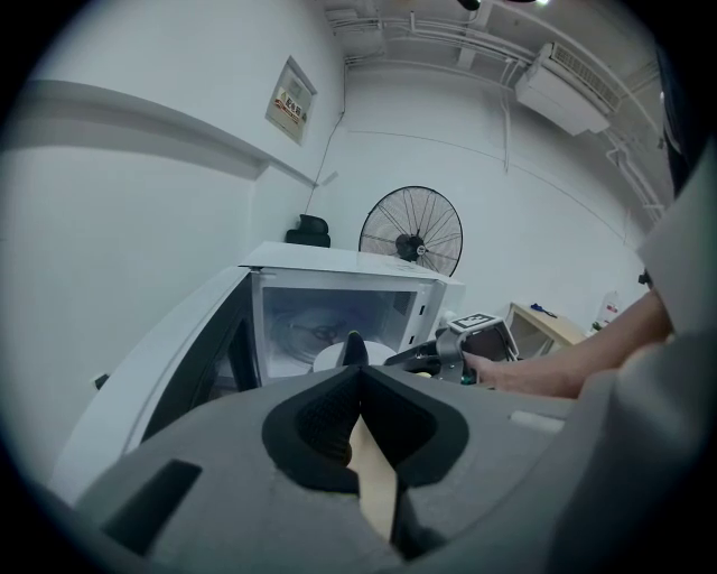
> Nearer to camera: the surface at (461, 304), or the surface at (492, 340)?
surface at (492, 340)
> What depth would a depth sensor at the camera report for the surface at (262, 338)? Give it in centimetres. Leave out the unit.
23.8
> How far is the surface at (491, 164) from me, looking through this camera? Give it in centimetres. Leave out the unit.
123.2
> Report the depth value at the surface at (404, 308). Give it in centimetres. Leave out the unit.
36.8
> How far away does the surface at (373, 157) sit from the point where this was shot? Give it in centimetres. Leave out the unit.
144.7
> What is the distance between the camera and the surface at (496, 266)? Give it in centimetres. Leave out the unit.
142.0
